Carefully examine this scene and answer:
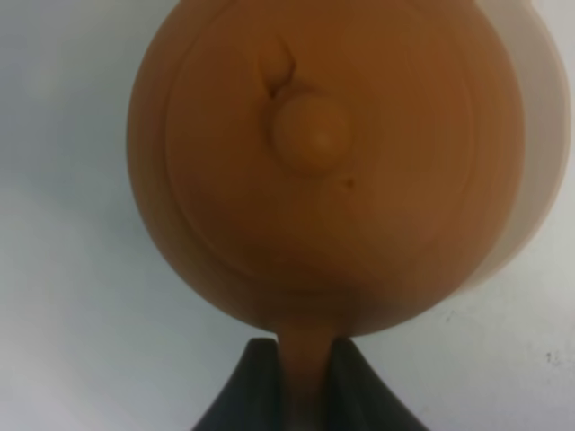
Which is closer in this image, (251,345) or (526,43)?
(251,345)

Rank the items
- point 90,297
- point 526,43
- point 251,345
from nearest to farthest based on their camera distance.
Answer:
point 251,345
point 526,43
point 90,297

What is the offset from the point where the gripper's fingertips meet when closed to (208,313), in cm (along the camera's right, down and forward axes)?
(-3.5, 0.6, 8.2)

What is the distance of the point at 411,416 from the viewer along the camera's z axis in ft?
0.282

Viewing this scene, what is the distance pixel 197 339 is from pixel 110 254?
1.81 inches

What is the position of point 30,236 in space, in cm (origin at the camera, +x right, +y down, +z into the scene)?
(-9.8, 0.7, 20.6)

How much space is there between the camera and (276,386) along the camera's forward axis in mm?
101

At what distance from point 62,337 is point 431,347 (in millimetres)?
142

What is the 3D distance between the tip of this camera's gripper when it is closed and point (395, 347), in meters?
0.086

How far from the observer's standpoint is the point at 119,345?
0.215m

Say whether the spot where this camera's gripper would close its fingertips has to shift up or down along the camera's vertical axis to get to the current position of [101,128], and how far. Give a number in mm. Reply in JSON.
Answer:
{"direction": "up", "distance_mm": 61}

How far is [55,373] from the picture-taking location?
22.2 centimetres

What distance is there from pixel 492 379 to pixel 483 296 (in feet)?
0.106

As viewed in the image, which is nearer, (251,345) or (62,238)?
(251,345)

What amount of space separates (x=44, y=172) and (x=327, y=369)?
140 millimetres

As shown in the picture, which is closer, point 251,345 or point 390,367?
point 251,345

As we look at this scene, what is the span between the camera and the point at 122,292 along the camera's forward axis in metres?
0.209

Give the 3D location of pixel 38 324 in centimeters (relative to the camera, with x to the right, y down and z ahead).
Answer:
(-10.0, 4.2, 21.7)

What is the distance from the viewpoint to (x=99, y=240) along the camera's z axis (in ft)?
0.668

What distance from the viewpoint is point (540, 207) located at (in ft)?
0.594

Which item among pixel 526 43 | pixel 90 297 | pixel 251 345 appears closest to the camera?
pixel 251 345

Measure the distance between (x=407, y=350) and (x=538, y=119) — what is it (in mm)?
91

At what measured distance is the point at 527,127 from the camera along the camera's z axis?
0.172m

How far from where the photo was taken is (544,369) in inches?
7.64

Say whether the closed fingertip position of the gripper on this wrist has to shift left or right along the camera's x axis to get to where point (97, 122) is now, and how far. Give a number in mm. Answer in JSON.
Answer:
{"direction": "left", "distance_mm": 71}

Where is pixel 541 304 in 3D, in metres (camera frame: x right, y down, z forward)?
(0.085, 0.029, 0.188)
